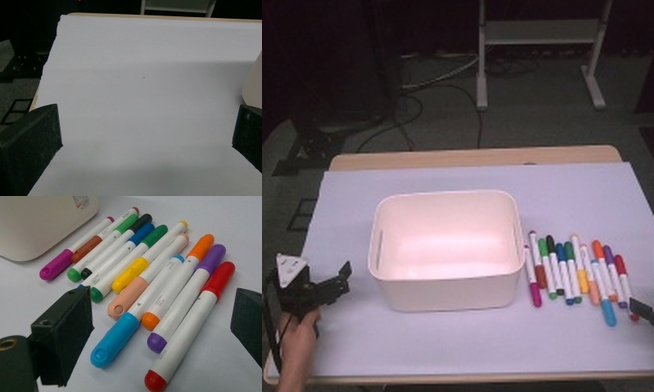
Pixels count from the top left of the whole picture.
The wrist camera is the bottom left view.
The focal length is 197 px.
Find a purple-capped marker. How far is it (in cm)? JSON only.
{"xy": [182, 298], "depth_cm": 17.7}
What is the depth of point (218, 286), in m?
0.178
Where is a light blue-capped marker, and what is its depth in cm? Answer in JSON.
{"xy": [115, 340], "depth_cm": 15.5}
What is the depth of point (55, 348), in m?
0.066
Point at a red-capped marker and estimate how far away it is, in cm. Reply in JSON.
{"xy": [190, 324], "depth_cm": 15.8}
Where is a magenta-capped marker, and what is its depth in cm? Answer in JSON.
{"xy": [57, 266], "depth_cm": 23.7}
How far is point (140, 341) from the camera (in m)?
0.166
